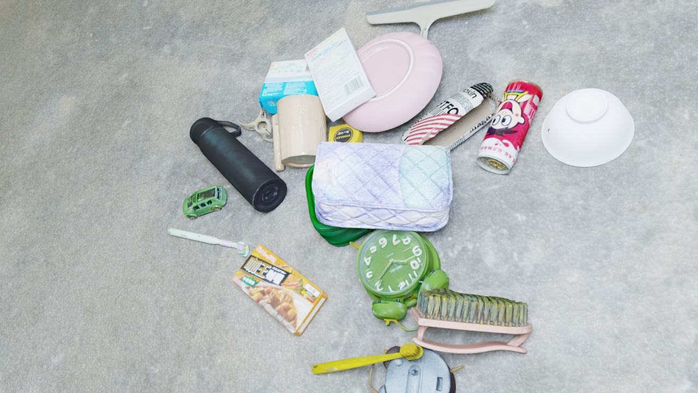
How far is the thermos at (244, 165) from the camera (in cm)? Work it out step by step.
Edge pixels: (202, 117), (278, 206)
Real span parallel to the image plane ≈ 21.2 cm
Span in the image = √((278 − 202)² + (206 − 117)²) = 117 px
Focal length ≈ 500 px
Depth = focal length × real span / span in the image = 500 × 21.2 / 117 = 90.6 cm
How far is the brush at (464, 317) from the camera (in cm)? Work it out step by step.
Edge pixels: (411, 313), (531, 332)
Real span parallel to the image plane ≈ 14.9 cm
Span in the image = √((531 − 411)² + (332 − 313)²) = 121 px
Depth = focal length × real span / span in the image = 500 × 14.9 / 121 = 61.6 cm
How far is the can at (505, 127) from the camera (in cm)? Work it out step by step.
Edge pixels: (527, 81), (490, 172)
Real span parallel to the image plane ≈ 14.2 cm
Span in the image = √((527 − 490)² + (172 − 81)²) = 98 px
Depth = focal length × real span / span in the image = 500 × 14.2 / 98 = 72.4 cm
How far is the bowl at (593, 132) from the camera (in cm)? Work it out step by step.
Edge pixels: (541, 128), (634, 128)
Real span parallel to the image plane ≈ 12.7 cm
Span in the image = 634 − 541 = 93 px
Depth = focal length × real span / span in the image = 500 × 12.7 / 93 = 68.3 cm
